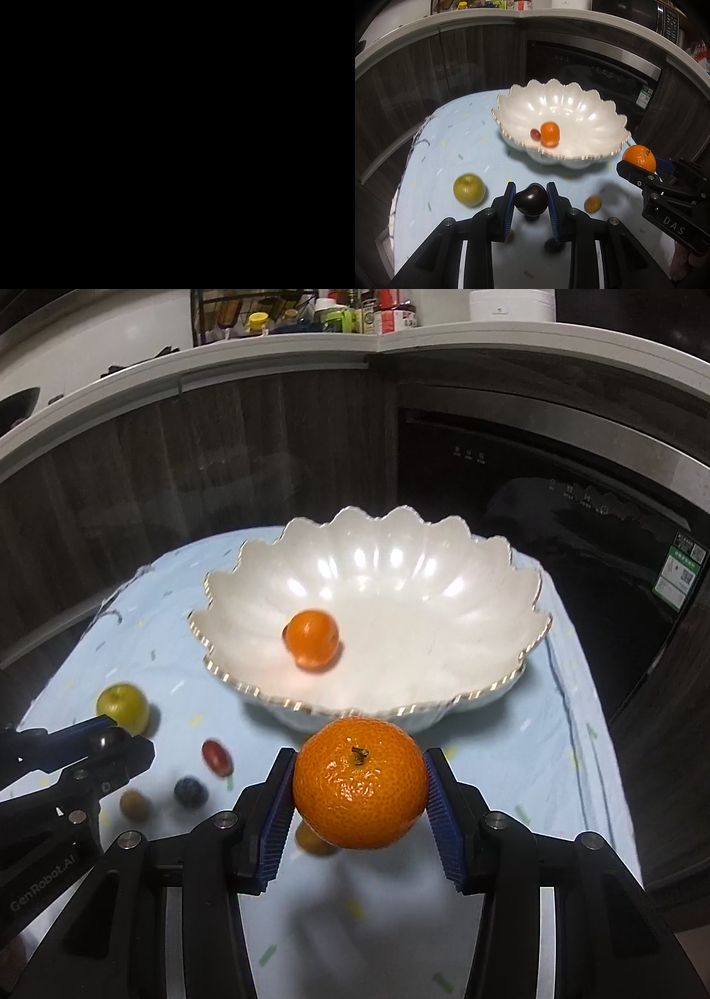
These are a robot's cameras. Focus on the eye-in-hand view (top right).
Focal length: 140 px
Query: From this vantage point, how far off is the dark purple plum-like fruit @ (x=531, y=199)? Roughly is fine.
Result: 104 millimetres
Query: Give your best guess for how wide the dark purple plum-like fruit @ (x=531, y=199) is. Roughly is fine.
Result: 29 millimetres
Query: depth from camera for the red grape @ (x=535, y=134)
Roughly is fine.
Result: 262 millimetres
